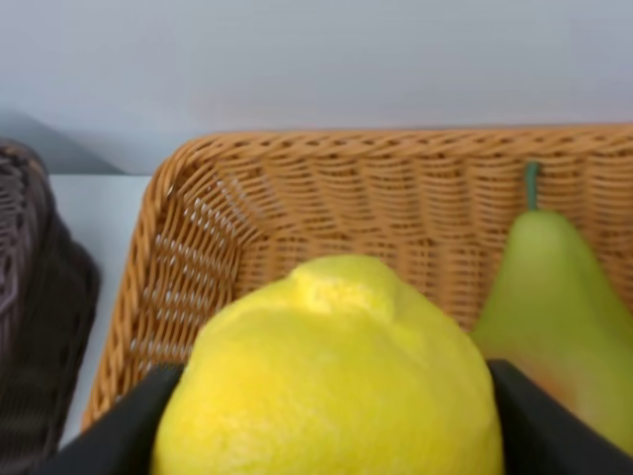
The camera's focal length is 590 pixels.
Please verify whether the lens is less than 200 mm from the spot at (218, 285). (yes/no)
=> no
The spot at (193, 391) and the spot at (246, 241): which of them is farther from the lens?
=> the spot at (246, 241)
How far are the spot at (315, 30) and the spot at (160, 437) from each other?
=> about 178 mm
The spot at (76, 40) — depth?
=> about 259 mm
From the viewpoint of this shot, is the spot at (315, 30) under 300 mm away? (yes/no)
=> yes
Does the spot at (233, 230) lie beyond 500 mm of the camera? (yes/no)
=> no
